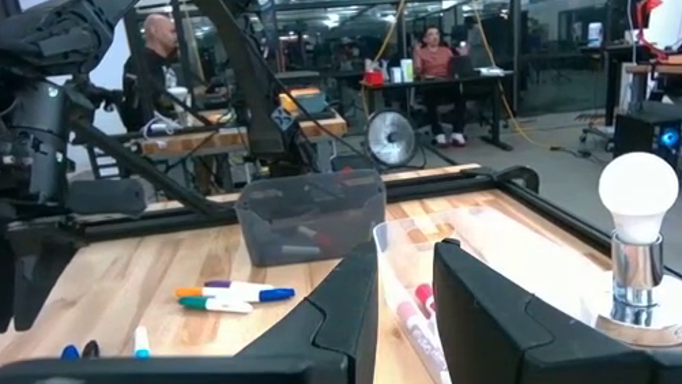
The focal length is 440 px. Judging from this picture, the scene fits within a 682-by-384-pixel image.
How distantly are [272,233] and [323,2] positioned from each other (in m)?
3.723

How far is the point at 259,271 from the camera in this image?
57.4 centimetres

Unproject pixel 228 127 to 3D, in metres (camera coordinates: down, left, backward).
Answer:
(-0.249, 0.431, -1.737)

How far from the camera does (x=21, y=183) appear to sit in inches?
13.55

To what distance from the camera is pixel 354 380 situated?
0.059m

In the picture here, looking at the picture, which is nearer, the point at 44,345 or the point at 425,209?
the point at 44,345

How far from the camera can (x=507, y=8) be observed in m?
4.020

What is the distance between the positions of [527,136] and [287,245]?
4408 millimetres

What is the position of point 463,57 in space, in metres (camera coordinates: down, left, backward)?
(-1.114, -1.021, -3.604)

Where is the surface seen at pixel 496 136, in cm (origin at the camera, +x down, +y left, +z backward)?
(-53.4, -150.6, -419.0)

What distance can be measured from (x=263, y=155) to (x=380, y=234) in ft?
0.802

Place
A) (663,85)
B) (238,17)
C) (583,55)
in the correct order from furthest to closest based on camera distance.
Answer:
(583,55), (663,85), (238,17)

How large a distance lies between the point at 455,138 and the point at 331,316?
13.187 feet

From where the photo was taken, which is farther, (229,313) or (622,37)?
(622,37)

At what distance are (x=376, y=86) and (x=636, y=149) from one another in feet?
6.517

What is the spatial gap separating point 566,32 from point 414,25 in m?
1.531

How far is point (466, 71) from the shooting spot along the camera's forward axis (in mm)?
3635

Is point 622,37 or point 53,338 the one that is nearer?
point 53,338

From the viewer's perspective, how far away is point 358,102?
3704mm

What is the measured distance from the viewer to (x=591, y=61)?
4196mm

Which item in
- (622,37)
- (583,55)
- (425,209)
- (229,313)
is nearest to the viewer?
(229,313)

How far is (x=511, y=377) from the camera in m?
0.062

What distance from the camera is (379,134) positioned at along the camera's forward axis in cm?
337.9
